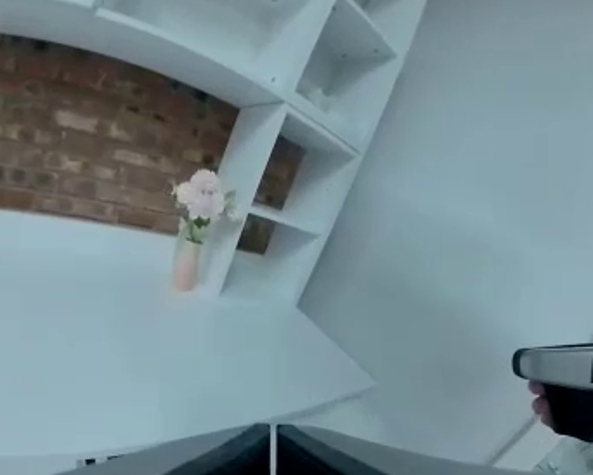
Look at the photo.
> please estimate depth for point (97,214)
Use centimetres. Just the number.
64.9
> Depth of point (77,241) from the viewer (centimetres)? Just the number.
55.9
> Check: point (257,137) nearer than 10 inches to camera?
No.
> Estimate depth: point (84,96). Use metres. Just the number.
0.540
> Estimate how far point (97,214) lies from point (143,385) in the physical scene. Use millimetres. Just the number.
578
